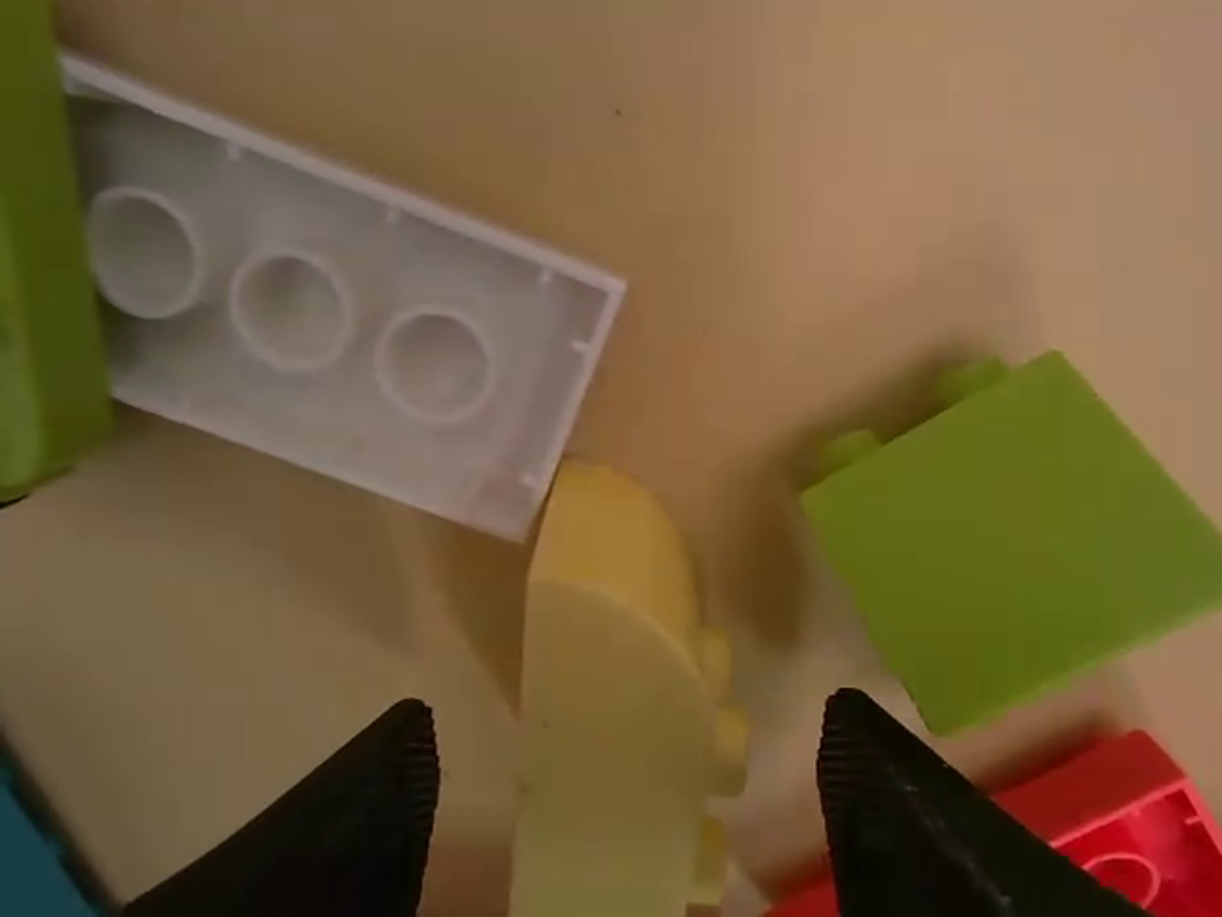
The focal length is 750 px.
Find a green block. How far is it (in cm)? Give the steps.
Pixel: (1032, 543)
Endpoints: (860, 613), (1146, 451)
Size in the image = √((1146 - 860)² + (613 - 451)²) = 329 px
Physical size ≈ 3.3 cm
Depth = focal length · physical size / size in the image = 750 · 3.3 / 329 = 7.5 cm
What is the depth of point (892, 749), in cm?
7.5
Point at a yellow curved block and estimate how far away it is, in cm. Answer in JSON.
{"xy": [613, 763], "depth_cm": 7.5}
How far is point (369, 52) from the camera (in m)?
0.082
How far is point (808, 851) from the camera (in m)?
0.121
